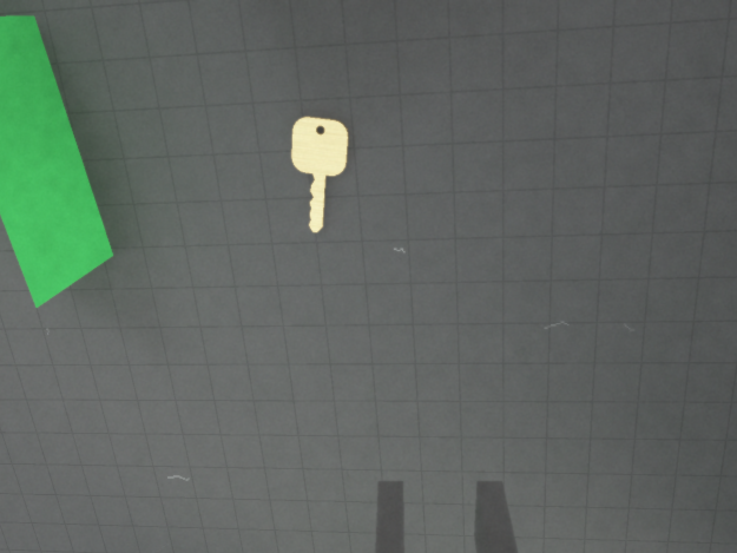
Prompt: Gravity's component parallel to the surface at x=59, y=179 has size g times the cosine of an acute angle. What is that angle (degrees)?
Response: 0

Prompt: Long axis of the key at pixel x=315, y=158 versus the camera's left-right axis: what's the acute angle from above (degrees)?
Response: 85

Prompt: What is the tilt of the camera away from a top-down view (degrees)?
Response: 23

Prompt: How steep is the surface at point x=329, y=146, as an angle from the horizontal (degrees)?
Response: 0

